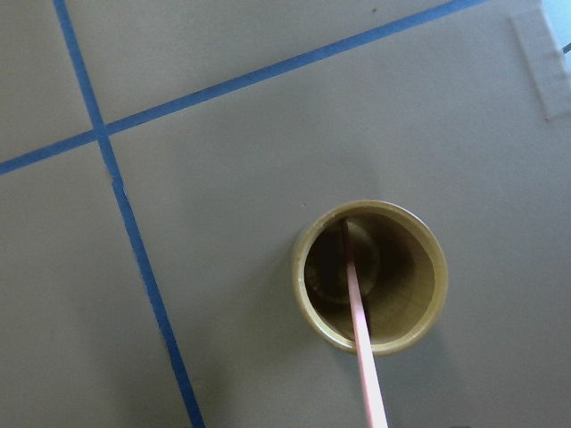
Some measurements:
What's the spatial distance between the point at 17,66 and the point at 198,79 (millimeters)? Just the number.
162
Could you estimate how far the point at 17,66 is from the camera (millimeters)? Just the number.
364
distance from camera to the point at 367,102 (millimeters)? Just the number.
359
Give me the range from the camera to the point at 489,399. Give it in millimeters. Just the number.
341
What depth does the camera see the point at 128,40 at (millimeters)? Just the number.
364
